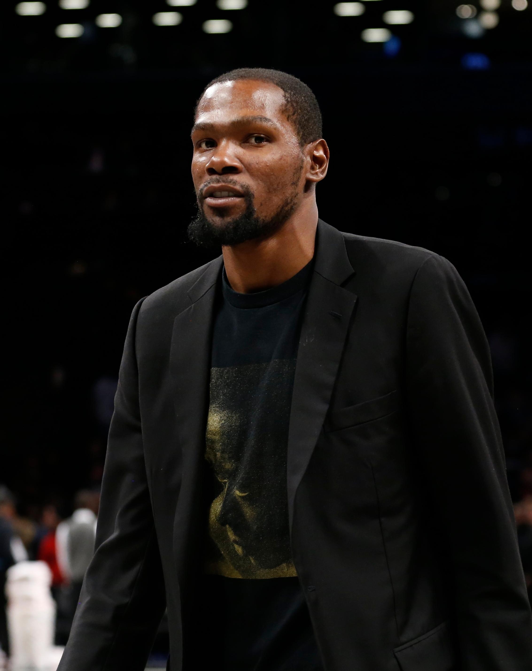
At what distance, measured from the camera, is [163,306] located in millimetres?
3500

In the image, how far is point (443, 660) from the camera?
2.86 metres

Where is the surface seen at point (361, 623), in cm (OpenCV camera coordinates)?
(14, 42, 279)

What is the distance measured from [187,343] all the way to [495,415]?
1.86ft

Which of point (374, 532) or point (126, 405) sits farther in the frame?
point (126, 405)

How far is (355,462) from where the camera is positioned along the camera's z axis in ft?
9.45

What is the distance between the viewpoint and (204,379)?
10.5 feet

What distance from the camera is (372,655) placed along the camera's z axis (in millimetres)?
2779

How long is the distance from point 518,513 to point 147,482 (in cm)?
1034

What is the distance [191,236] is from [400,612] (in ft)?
2.47

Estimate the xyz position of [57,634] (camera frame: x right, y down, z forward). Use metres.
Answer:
(-1.47, 2.11, 13.68)

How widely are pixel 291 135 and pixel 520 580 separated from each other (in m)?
0.80

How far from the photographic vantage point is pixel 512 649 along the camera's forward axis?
2.81 metres

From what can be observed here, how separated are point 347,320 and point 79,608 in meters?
0.73

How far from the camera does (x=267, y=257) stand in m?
3.18

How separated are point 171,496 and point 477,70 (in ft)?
48.0

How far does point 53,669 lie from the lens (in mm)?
11398

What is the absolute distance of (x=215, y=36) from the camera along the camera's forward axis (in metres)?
19.2

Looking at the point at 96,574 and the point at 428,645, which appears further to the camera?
the point at 96,574

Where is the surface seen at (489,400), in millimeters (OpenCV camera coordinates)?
(349, 101, 3021)
